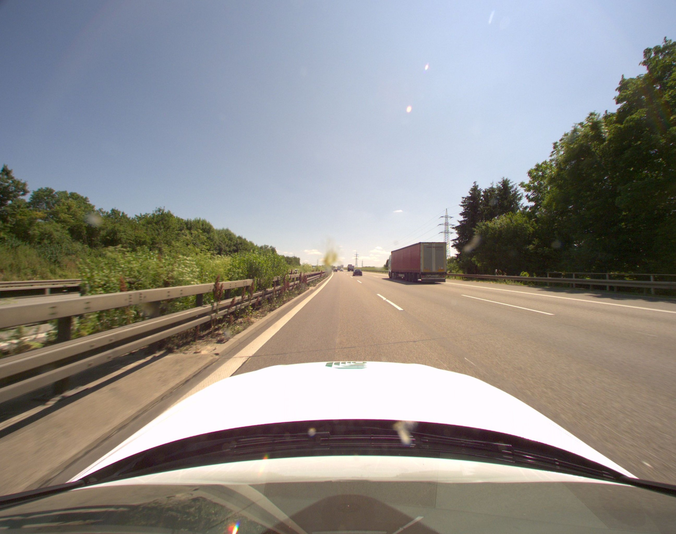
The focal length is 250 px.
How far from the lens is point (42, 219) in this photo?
981 inches

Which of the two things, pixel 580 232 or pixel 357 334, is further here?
pixel 580 232

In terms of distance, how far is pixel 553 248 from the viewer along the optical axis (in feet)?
77.2

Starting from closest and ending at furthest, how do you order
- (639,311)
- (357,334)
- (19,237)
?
(357,334) → (639,311) → (19,237)

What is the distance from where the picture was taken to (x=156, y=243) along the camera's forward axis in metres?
40.2

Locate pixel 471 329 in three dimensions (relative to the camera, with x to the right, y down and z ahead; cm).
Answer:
(323, 159, 635)

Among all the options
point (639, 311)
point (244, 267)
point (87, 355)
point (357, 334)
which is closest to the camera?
point (87, 355)

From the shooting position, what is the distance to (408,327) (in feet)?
21.7

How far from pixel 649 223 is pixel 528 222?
9.81 m

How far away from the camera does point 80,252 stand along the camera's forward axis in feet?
92.2

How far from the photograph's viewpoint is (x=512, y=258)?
26.2 m

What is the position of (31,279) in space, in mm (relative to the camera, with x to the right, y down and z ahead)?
(-25723, 1102, 20903)

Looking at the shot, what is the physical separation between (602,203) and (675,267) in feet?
18.6

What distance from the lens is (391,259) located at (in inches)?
1497

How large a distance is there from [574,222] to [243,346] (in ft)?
87.0

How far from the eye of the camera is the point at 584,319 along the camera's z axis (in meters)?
7.33

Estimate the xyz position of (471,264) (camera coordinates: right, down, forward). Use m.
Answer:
(18.17, -0.19, 35.72)

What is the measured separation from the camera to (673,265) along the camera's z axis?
15.2m

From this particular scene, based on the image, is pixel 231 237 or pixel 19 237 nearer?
pixel 19 237

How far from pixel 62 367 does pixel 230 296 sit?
466 cm

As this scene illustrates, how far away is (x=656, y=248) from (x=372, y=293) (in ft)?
58.7

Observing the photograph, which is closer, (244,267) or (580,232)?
(244,267)

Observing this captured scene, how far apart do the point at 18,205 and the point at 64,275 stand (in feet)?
24.9
